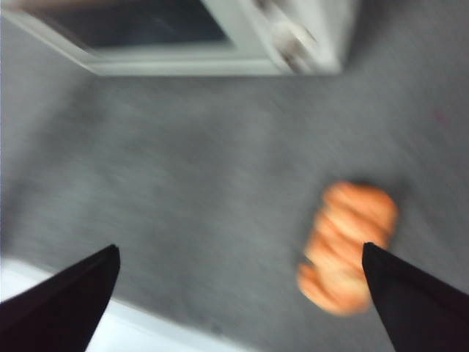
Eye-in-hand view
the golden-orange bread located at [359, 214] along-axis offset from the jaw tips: 135 mm
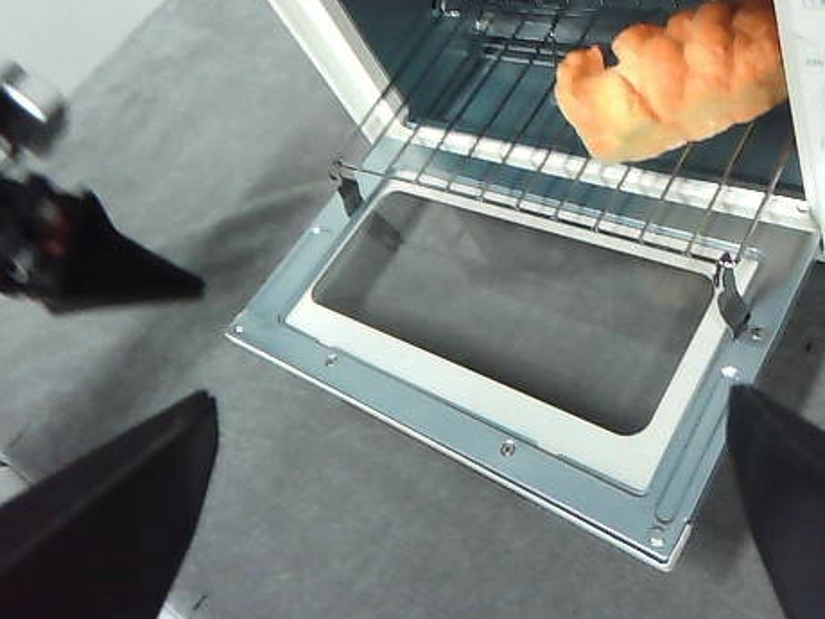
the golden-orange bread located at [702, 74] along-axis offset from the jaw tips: 227 mm
